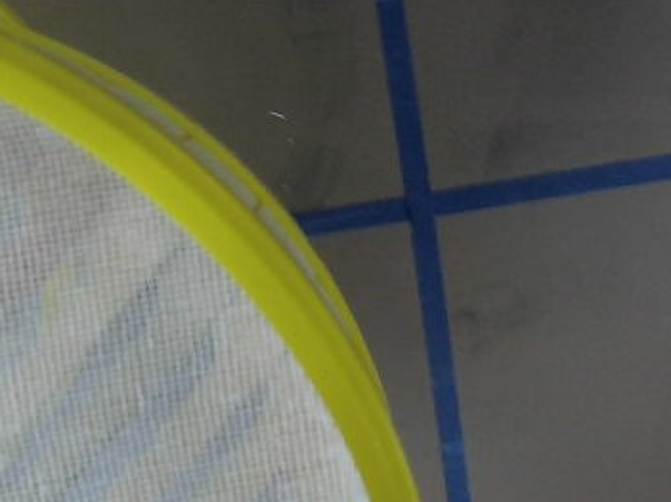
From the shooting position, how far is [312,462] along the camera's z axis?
159 millimetres

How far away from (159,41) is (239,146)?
0.154ft

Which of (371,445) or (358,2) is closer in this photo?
(371,445)

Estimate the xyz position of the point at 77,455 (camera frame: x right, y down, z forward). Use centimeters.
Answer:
(-4.8, 3.8, 16.4)

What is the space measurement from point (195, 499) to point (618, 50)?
0.239 metres

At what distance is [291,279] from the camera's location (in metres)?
0.129

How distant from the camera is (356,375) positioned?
132 millimetres

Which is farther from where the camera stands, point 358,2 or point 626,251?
point 626,251

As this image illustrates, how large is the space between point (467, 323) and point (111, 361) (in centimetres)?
21.2

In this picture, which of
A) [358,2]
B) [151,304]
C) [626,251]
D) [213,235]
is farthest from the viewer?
[626,251]

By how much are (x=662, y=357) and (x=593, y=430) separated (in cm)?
4.1

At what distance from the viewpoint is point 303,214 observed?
0.340 meters

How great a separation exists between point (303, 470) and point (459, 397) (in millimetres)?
208

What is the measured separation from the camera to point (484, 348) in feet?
1.160

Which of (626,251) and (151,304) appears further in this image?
(626,251)

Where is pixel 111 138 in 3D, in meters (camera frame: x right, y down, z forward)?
(-0.031, -0.016, 0.126)

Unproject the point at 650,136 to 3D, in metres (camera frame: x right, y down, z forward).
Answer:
(0.119, -0.043, 0.333)

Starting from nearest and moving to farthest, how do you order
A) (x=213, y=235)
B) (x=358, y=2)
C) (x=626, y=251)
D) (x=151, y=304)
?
(x=213, y=235), (x=151, y=304), (x=358, y=2), (x=626, y=251)

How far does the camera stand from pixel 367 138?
13.09 inches

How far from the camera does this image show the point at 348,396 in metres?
0.132

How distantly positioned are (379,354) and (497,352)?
4.8cm

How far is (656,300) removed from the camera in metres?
0.349

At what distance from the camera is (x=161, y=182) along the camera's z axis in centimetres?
12.6
